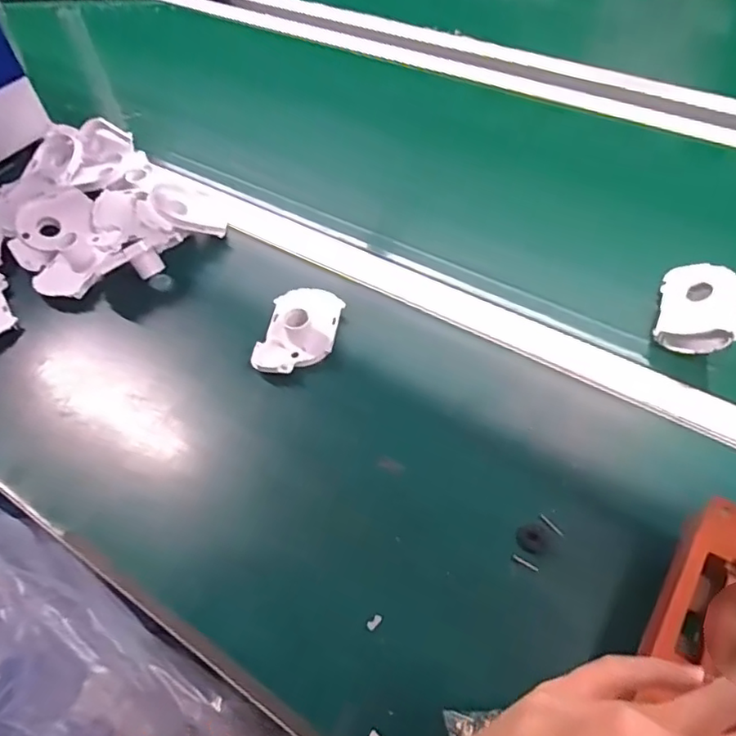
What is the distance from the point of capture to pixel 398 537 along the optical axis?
17.49 inches

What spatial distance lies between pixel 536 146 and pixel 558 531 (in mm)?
821

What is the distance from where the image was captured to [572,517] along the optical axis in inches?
17.16

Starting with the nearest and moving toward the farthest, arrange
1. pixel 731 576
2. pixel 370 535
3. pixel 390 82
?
pixel 731 576 → pixel 370 535 → pixel 390 82

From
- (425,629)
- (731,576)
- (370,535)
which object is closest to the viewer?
(731,576)

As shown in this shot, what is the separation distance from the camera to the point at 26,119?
73.0 cm

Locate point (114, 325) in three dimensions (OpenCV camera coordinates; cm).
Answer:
(-25.4, -4.3, 58.6)

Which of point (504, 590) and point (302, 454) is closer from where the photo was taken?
point (504, 590)

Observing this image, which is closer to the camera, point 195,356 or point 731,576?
point 731,576

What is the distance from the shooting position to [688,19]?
40.86 inches

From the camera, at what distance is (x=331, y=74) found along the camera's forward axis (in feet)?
3.413

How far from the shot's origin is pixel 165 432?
19.72 inches

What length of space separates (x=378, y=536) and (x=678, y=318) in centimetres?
33.5

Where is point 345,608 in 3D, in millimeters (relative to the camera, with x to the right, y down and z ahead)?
(-16, 172, 415)

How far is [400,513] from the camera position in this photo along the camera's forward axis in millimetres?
455

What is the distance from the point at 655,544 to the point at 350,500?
0.231 metres

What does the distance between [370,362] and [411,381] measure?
0.044 m

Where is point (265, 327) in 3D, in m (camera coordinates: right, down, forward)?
(-0.098, -0.039, 0.557)

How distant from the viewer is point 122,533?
18.24 inches

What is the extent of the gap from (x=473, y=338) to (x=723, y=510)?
0.812 ft

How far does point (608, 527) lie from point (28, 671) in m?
0.451

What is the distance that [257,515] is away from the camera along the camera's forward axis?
0.469 metres
